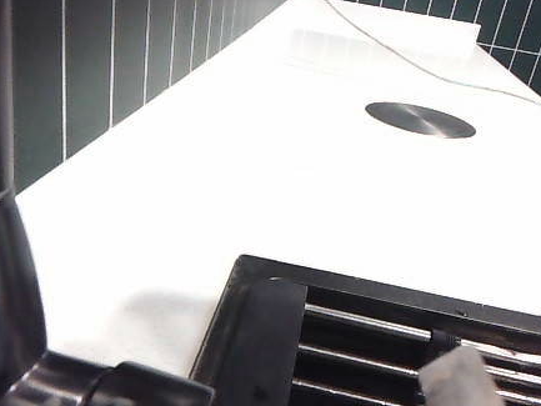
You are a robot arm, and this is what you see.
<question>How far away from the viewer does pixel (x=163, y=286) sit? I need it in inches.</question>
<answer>The range from the camera to pixel (x=163, y=286) is 14.5 in.</answer>
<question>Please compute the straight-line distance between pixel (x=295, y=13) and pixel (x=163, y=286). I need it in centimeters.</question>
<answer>The vector from pixel (x=295, y=13) to pixel (x=163, y=286) has a length of 128.3 cm.</answer>
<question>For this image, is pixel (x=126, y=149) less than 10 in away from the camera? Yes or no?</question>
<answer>No.</answer>
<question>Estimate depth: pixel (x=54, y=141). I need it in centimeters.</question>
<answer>The range from the camera to pixel (x=54, y=141) is 35.9 cm.</answer>
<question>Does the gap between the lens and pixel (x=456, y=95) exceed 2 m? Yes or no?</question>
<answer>No.</answer>
